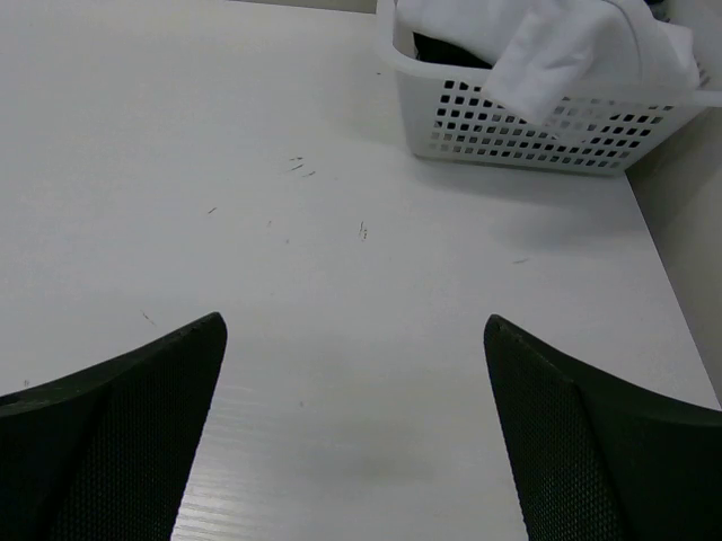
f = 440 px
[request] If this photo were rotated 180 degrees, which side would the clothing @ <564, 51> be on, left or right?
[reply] left
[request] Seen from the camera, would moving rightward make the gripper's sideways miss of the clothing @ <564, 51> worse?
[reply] no
